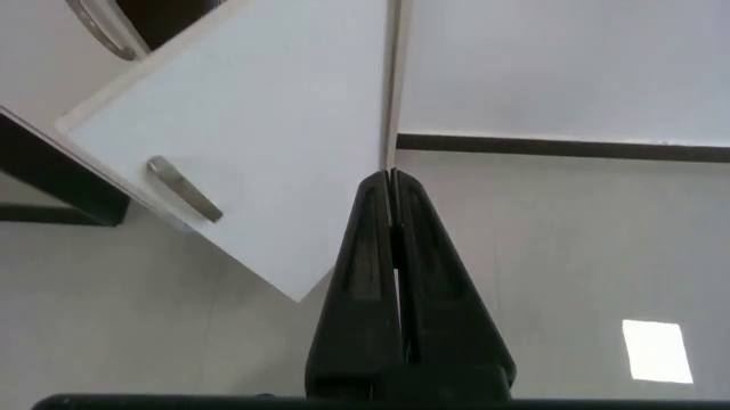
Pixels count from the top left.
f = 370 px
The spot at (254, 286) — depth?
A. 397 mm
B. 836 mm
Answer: B
